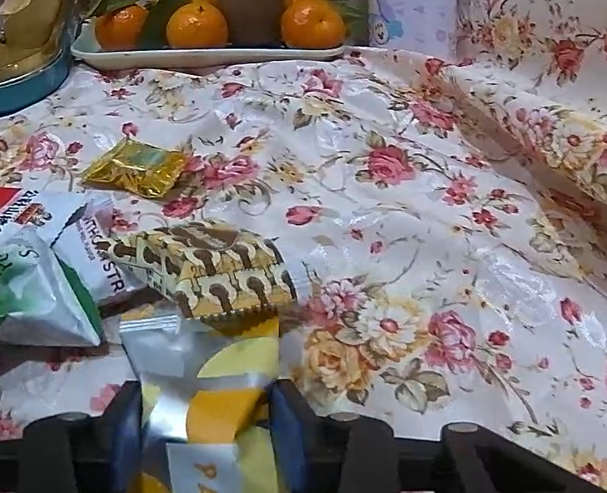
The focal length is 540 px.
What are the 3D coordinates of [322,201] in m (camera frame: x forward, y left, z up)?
(0.246, -0.009, 0.020)

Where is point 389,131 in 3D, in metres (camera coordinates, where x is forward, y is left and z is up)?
(0.287, -0.047, 0.062)

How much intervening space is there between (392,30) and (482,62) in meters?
0.07

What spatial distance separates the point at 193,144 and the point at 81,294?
0.12 metres

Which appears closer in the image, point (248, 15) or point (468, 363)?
point (468, 363)

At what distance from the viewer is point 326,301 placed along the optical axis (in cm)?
20.1

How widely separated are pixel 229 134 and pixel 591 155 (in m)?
0.18

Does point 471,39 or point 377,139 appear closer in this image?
point 377,139

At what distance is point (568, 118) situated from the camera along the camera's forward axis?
0.22 metres

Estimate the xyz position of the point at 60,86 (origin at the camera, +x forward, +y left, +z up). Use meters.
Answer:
(0.316, 0.154, 0.106)

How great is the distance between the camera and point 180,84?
30.8 centimetres

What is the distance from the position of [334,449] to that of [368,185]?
17.8 cm

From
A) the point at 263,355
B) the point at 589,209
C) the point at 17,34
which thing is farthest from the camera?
the point at 17,34

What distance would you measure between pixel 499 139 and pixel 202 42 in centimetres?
19.4

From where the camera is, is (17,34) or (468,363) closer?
(468,363)

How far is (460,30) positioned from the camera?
0.37 m

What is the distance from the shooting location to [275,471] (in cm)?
12.4

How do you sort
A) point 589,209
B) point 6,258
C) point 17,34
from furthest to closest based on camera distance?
point 17,34 > point 589,209 > point 6,258

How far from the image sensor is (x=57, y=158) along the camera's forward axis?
266 mm

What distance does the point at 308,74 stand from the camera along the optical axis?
1.063 feet

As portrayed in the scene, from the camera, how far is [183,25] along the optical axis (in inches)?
12.89

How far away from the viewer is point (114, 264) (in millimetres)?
185

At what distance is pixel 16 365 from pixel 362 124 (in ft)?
0.67
